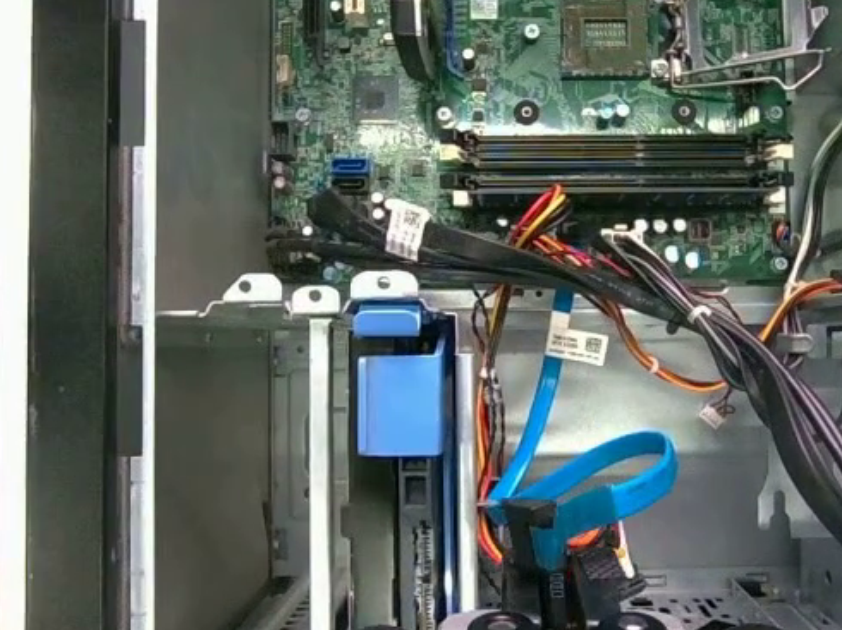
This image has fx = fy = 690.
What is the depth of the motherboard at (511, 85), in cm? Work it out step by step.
True size ~ 24.3 cm
Endpoints: (274, 79), (787, 92)
Apparent size = sqrt((787 - 274)**2 + (92 - 79)**2) = 513 px
Depth = focal length * true size / apparent size = 690 * 24.3 / 513 = 32.7 cm
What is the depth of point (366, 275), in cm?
17.8
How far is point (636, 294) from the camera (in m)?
0.266
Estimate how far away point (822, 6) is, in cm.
30.0
